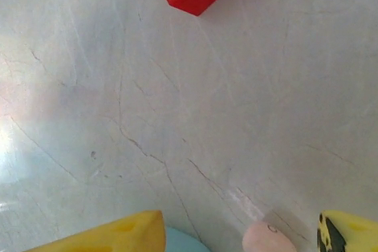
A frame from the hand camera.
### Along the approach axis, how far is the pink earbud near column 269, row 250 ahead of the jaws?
1.3 cm from the fingertips.

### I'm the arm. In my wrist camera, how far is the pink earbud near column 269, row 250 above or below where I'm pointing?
2.6 cm down in the tool frame.

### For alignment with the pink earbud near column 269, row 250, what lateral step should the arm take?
About 1.1 cm right.

